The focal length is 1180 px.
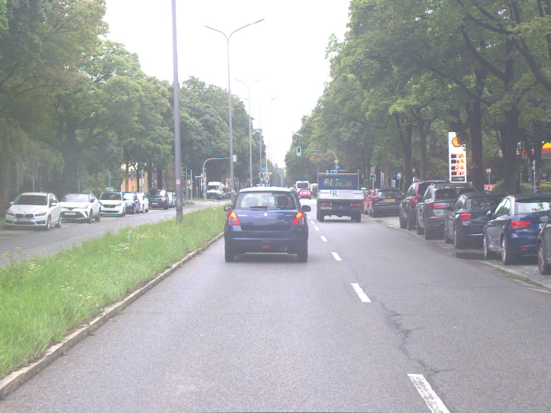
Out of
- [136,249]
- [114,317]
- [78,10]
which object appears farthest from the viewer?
[78,10]

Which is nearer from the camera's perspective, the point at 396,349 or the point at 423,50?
the point at 396,349

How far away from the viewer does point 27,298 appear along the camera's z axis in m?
11.9

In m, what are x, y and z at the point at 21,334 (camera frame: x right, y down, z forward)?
(-2.05, 1.03, 9.54)

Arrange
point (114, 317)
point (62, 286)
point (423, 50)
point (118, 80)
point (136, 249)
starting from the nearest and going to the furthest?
point (114, 317) → point (62, 286) → point (136, 249) → point (423, 50) → point (118, 80)

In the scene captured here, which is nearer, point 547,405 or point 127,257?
point 547,405

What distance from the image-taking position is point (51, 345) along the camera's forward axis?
9.90 m

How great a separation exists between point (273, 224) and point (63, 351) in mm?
12330

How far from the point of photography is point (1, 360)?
867 cm

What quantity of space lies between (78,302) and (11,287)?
7.63 feet

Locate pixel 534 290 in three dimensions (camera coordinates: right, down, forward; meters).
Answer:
(3.91, 1.26, 17.78)

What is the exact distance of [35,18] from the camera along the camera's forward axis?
1627 inches

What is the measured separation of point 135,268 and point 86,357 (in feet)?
18.5

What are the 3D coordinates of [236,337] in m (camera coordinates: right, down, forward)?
(-0.40, 1.33, 12.07)

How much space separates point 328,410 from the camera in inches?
315

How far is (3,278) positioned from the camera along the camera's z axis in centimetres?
1461

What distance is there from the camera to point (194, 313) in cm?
1422

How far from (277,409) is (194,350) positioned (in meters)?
2.92

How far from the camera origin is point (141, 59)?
74.4 m

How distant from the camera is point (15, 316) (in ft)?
32.2

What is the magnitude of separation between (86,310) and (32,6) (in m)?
28.3

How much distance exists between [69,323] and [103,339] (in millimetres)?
839
